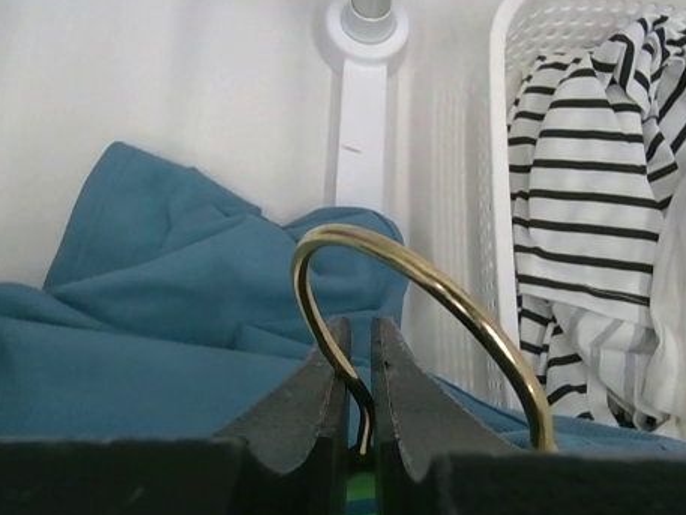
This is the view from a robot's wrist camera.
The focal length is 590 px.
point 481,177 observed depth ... 0.37 m
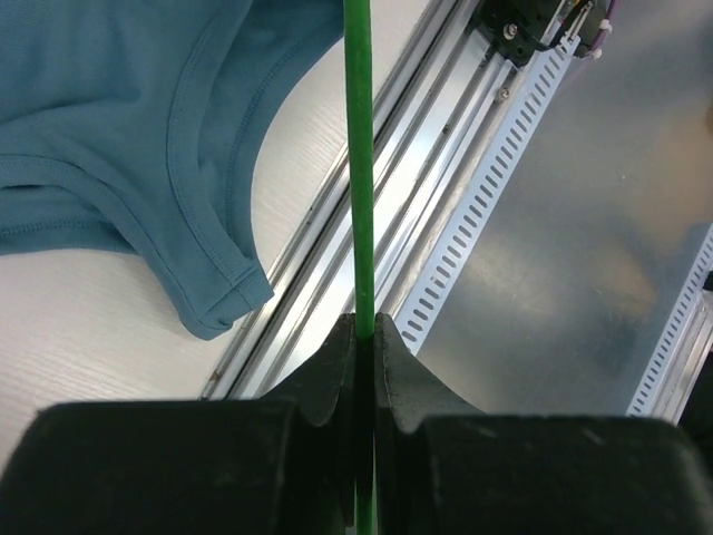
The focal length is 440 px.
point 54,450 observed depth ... 0.03 m
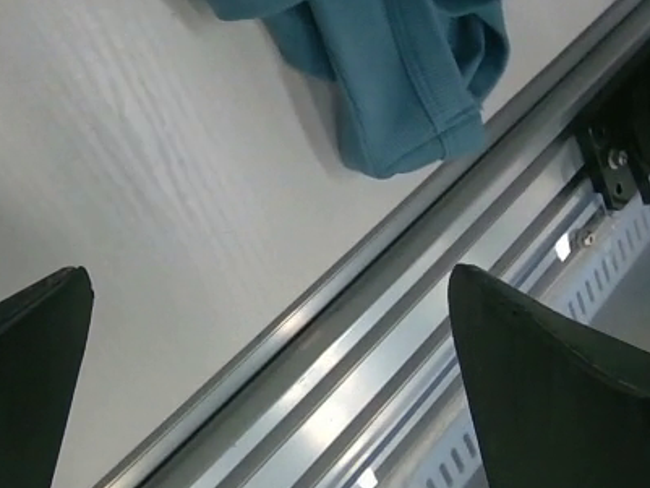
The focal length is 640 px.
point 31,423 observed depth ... 0.11 m
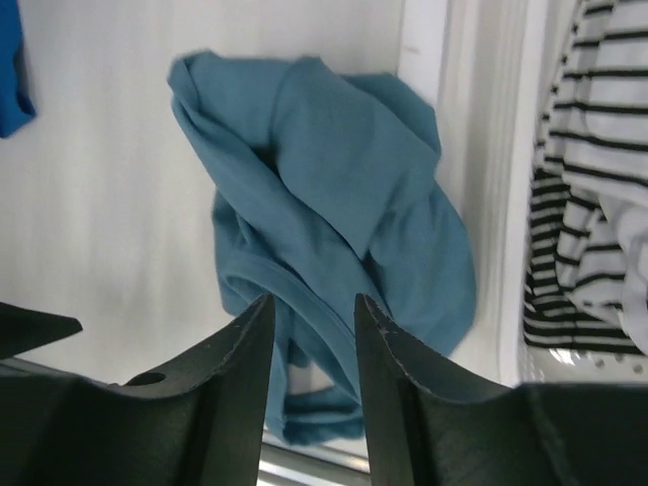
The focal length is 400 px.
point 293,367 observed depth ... 0.34 m
